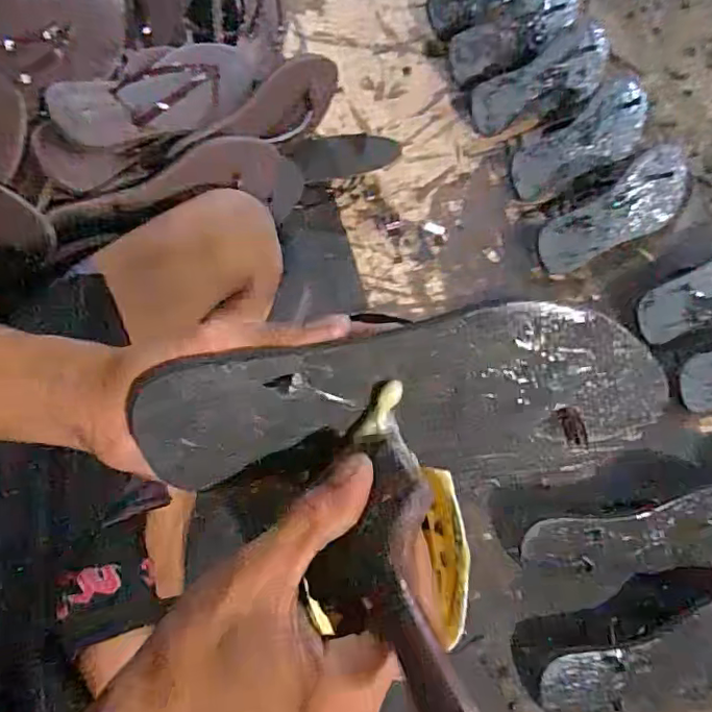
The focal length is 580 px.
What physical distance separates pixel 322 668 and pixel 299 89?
67.8 cm

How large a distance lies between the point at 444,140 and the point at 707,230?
39.5 cm

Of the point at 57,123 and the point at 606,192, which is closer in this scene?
the point at 57,123

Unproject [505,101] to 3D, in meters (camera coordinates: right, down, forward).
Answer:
(0.205, -0.345, 0.831)

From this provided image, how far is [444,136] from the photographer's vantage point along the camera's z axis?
828mm

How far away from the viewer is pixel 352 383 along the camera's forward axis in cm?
26.9

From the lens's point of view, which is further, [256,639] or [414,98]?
[414,98]

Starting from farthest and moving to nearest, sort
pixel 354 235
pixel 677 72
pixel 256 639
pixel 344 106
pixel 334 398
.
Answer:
pixel 677 72
pixel 344 106
pixel 354 235
pixel 334 398
pixel 256 639

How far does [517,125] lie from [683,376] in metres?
0.40

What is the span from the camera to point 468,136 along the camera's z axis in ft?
2.71

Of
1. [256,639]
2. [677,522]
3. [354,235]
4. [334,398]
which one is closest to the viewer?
[256,639]

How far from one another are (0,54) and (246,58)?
0.30 meters

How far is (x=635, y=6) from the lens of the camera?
0.98 meters

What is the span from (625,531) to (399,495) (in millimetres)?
425

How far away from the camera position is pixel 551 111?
82.6 cm

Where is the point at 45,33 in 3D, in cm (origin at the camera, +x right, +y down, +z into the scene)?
(-29.8, -30.6, 59.4)

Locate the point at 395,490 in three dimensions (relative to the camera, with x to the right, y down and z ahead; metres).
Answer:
(0.017, 0.057, 0.240)

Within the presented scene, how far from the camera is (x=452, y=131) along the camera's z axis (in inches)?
32.62

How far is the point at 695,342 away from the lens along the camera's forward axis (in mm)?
697

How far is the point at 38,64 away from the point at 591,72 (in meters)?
0.70

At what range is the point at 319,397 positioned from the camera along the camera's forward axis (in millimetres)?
271

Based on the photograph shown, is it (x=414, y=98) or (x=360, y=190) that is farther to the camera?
(x=414, y=98)

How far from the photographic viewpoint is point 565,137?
814 mm
